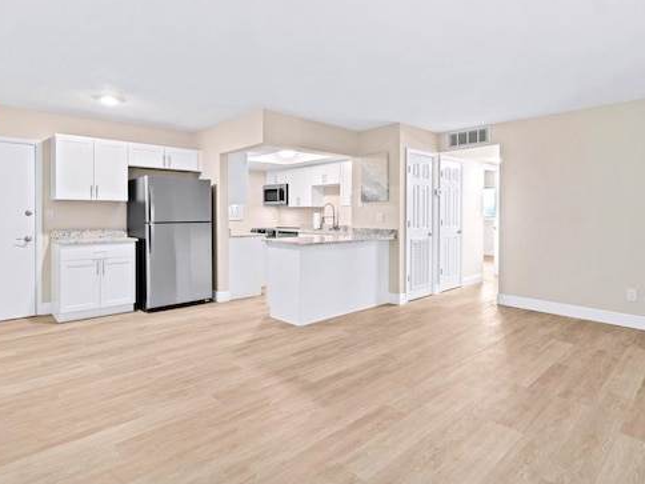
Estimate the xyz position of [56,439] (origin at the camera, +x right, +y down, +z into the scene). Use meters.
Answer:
(-1.44, 1.08, 2.25)

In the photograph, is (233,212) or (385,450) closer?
(385,450)

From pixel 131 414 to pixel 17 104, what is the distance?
402 cm

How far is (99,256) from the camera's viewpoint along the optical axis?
4.85m

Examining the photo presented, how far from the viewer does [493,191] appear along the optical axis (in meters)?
10.3

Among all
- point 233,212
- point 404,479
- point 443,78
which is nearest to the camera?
point 404,479

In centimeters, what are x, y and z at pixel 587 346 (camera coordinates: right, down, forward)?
(249, 98, 354)

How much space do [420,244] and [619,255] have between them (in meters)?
2.39

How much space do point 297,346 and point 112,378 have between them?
1492mm

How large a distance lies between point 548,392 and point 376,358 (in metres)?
1.31

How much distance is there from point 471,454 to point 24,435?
244cm

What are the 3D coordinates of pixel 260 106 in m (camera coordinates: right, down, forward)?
(-0.69, -1.54, 4.46)

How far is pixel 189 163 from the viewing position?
5730 millimetres

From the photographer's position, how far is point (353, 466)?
76.0 inches

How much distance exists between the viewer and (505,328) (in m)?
4.11

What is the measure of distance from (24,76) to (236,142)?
2.10 metres

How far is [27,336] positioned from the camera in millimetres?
4125

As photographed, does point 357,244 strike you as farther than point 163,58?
Yes

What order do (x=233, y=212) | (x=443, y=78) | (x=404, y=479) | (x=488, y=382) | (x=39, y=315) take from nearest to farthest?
(x=404, y=479)
(x=488, y=382)
(x=443, y=78)
(x=39, y=315)
(x=233, y=212)

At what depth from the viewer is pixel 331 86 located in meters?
3.74

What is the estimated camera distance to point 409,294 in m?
5.48

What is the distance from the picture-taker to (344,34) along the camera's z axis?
2.69 m

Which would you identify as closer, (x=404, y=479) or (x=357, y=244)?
(x=404, y=479)
